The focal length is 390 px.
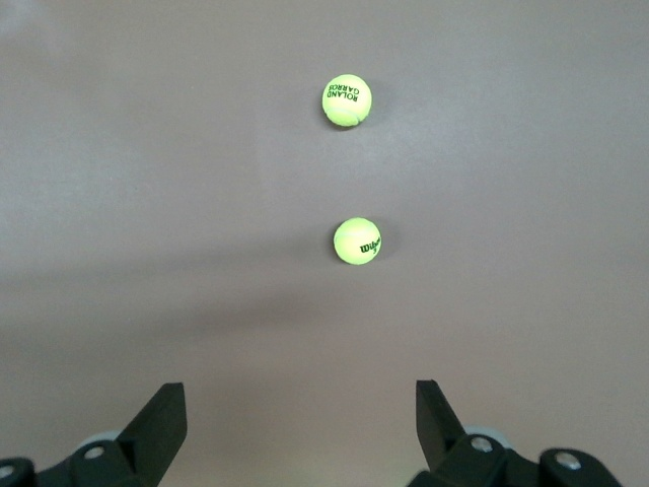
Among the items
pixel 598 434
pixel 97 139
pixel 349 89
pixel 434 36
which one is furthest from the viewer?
pixel 598 434

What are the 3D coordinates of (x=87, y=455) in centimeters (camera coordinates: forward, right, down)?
(10.2, -6.3, 5.5)

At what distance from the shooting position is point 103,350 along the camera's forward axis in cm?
65.1

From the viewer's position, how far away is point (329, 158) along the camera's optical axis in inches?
23.14

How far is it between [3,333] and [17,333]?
2.4 centimetres

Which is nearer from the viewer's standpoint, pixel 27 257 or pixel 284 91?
pixel 284 91

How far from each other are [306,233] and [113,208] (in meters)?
0.30

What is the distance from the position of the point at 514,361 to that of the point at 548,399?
90 millimetres

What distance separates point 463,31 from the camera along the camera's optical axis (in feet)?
1.81

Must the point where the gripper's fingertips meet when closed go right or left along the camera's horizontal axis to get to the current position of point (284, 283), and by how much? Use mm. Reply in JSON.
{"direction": "left", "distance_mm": 57}

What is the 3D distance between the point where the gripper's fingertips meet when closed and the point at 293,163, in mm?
466

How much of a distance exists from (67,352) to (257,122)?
497mm

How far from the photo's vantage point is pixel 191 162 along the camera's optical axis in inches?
23.39

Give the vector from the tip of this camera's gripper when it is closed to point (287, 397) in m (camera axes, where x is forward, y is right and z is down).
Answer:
(0.492, -0.056, 0.195)

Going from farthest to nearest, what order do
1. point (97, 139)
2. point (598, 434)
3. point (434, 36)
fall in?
1. point (598, 434)
2. point (97, 139)
3. point (434, 36)

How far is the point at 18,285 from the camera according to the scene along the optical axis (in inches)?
24.93

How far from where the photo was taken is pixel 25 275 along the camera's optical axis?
2.069ft

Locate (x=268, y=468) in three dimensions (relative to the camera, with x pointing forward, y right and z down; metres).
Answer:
(0.680, -0.103, 0.389)

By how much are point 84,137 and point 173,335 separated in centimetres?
33.7

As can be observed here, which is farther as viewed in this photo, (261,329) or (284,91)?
(261,329)

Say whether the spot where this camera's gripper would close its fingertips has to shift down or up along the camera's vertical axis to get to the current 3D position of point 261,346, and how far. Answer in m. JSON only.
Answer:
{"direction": "down", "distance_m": 0.106}

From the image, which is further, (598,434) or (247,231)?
(598,434)

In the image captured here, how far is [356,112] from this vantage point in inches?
20.53

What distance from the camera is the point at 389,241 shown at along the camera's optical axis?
0.61 m

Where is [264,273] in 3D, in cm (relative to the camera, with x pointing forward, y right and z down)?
(62.1, -9.9, 4.5)

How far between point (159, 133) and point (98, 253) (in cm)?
21.5

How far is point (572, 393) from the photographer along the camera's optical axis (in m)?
0.64
